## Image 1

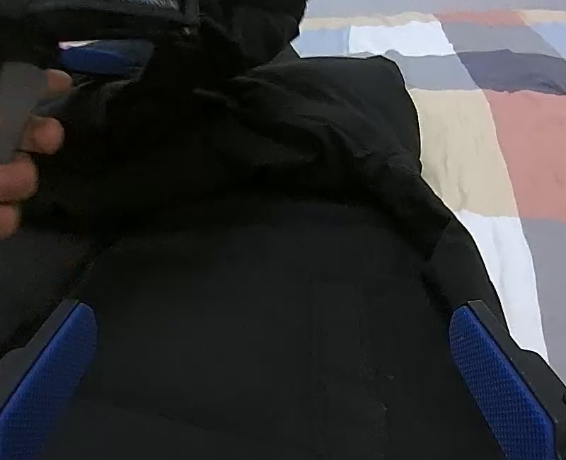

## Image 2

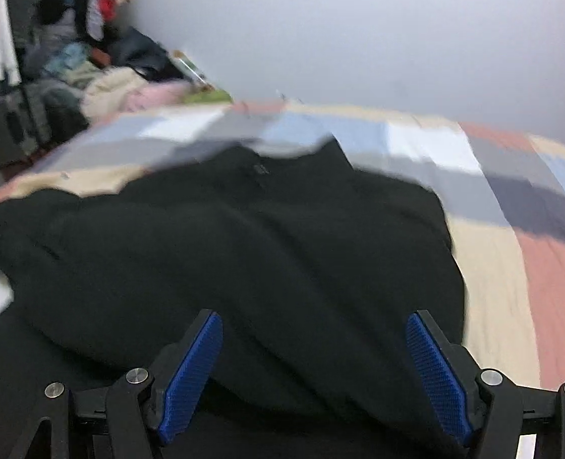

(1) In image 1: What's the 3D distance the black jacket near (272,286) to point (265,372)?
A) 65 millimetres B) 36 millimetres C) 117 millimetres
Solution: A
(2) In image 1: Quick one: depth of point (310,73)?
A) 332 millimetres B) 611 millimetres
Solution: A
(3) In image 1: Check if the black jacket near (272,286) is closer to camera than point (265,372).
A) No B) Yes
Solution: A
